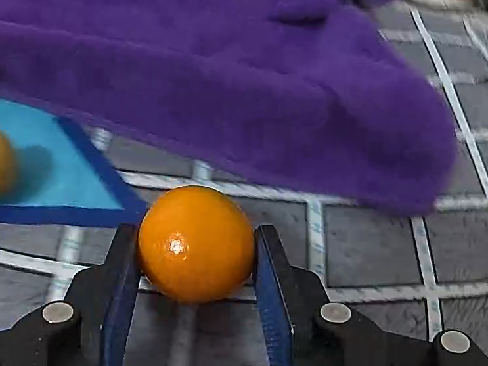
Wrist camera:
Which direction, right or left, would a robot push the purple towel at (117,19) to get it to the orange at (194,238)?
right
To put the purple towel at (117,19) at the orange at (194,238), which way in the frame must it move? Answer with up or down.
down
Is a gripper opening of 3 inches wide enough to fit around the orange at (194,238)? (yes/no)
yes
